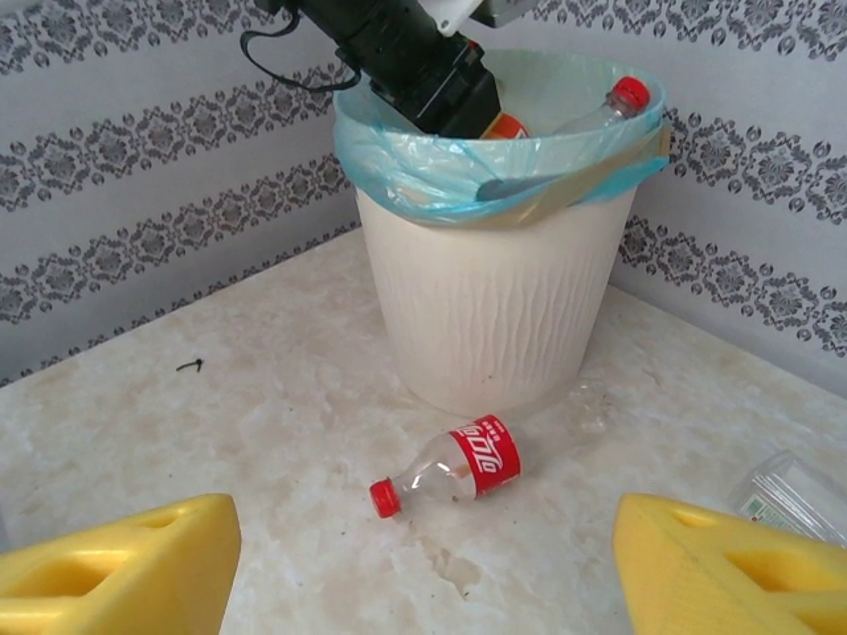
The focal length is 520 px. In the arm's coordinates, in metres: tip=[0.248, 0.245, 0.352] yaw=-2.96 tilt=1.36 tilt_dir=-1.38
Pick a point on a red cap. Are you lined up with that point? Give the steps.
Red cap: pixel (387, 503)
Spot straight below the gripper: below the image
Gap right in the image: about -0.044 m
Gap up in the image: about 0.195 m
Image right, in the arm's axes = (cos(yaw), sin(yaw)) = (cos(-2.96), sin(-2.96)) = (-0.984, -0.181)
Image up, in the arm's axes = (-sin(yaw), cos(yaw)) = (0.181, -0.984)
Move = gap right * image right + gap up * image up = -0.044 * (-0.984, -0.181) + 0.195 * (0.181, -0.984) = (0.079, -0.184) m
Goal = tip + move = (0.248, 0.245) + (0.079, -0.184) = (0.327, 0.061) m
Distance to move = sqrt(0.079^2 + (-0.184)^2) = 0.200 m
Lined up (within 0.02 m)? 0.200 >= 0.02, so no
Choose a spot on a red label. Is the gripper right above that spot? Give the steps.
Red label: pixel (486, 443)
Spot straight below the gripper: below the image
Gap right in the image: about 0.041 m
Gap up in the image: about 0.236 m
Image right, in the arm's axes = (cos(yaw), sin(yaw)) = (cos(-2.96), sin(-2.96)) = (-0.984, -0.181)
Image up, in the arm's axes = (-sin(yaw), cos(yaw)) = (0.181, -0.984)
Move = gap right * image right + gap up * image up = 0.041 * (-0.984, -0.181) + 0.236 * (0.181, -0.984) = (0.002, -0.240) m
Goal = tip + move = (0.248, 0.245) + (0.002, -0.240) = (0.250, 0.005) m
Distance to move = sqrt(0.002^2 + (-0.240)^2) = 0.240 m
Lined up (within 0.02 m)? 0.240 >= 0.02, so no
